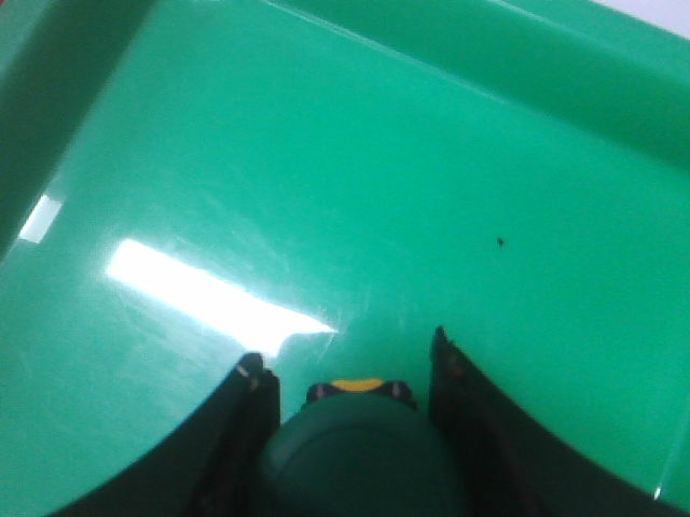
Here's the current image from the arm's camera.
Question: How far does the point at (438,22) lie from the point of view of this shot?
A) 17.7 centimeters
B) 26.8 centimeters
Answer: A

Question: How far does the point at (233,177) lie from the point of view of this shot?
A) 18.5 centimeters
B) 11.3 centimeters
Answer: A

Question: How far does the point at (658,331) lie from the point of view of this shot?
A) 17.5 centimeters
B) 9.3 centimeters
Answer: A

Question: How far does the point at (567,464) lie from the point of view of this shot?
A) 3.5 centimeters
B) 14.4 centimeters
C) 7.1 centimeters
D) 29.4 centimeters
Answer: C

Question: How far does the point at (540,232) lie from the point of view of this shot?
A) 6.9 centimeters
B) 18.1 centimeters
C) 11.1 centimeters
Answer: B

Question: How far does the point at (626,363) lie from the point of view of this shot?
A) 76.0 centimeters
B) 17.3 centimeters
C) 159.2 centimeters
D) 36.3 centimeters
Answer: B

